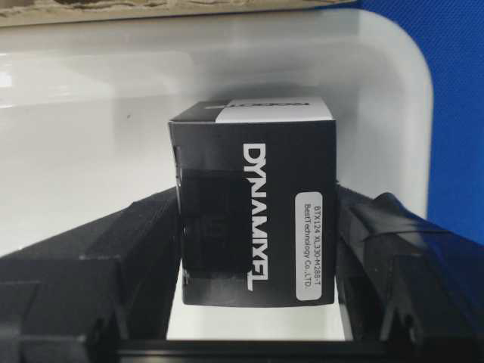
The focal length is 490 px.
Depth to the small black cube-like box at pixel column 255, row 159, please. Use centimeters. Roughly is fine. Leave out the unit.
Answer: 13
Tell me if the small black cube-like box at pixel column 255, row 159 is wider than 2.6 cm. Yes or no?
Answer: yes
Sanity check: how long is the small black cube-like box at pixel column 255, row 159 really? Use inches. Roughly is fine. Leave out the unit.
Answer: 3
